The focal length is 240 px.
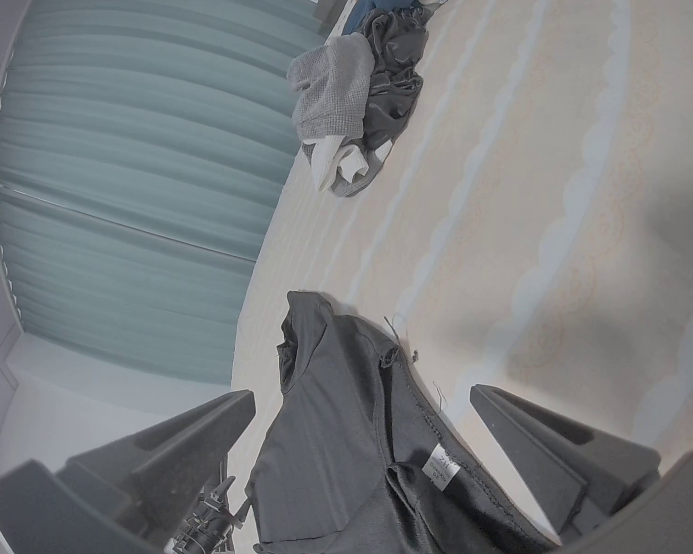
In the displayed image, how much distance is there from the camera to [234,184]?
135.5 centimetres

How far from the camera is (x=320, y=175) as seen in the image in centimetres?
29.1

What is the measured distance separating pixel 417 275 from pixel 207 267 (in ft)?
5.820

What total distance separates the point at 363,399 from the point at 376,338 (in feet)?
0.166

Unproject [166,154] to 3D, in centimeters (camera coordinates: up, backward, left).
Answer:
(72.5, -112.4, 108.2)

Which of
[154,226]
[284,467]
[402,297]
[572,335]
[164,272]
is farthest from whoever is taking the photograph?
[164,272]

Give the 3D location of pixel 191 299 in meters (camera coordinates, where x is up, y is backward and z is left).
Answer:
(-0.184, -1.691, 1.229)

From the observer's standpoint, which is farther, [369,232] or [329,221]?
[329,221]

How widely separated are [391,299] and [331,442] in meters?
0.158

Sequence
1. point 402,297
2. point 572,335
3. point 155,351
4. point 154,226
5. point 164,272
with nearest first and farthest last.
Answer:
point 572,335 → point 402,297 → point 154,226 → point 164,272 → point 155,351

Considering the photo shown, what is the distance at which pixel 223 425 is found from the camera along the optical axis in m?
0.068

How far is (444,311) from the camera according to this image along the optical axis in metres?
0.147

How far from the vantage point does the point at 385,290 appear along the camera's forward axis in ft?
0.684

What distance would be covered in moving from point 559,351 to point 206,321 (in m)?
2.204

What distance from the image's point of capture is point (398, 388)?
0.524 feet

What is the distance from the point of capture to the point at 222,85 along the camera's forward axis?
3.362ft

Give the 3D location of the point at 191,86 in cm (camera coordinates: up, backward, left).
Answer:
(106.1, -96.5, 88.2)

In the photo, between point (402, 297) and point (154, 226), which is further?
point (154, 226)

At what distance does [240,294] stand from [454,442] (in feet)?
6.259

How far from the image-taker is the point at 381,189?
25.9cm

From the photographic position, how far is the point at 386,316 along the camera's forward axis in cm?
19.7

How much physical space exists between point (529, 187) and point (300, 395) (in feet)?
1.069

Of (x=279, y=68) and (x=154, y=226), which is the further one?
(x=154, y=226)
